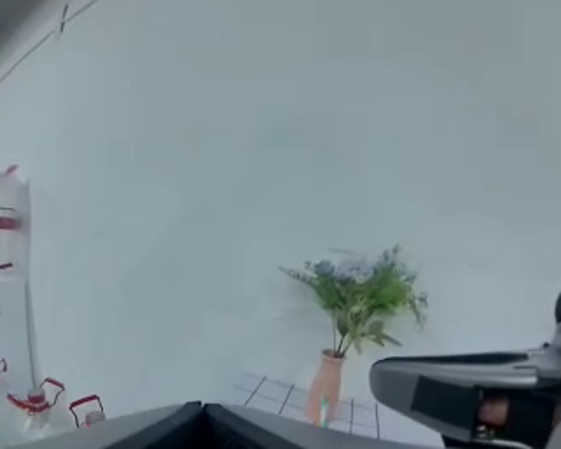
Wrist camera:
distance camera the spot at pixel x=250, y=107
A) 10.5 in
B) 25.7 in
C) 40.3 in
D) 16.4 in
B) 25.7 in
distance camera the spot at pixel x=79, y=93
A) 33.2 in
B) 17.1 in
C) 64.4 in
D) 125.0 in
A) 33.2 in
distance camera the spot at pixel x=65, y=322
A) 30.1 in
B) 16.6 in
A) 30.1 in
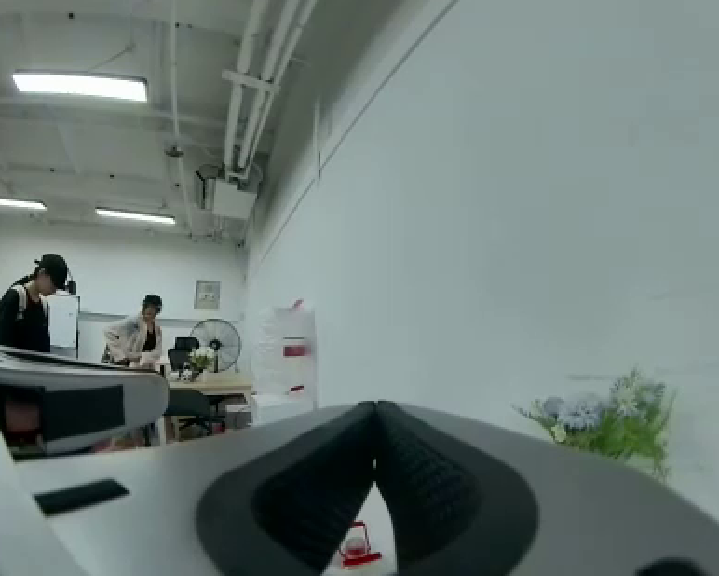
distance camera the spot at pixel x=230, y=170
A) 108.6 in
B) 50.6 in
A) 108.6 in
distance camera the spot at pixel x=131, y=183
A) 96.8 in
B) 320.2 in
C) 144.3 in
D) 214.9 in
C) 144.3 in
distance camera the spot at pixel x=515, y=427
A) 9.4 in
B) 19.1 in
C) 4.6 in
B) 19.1 in
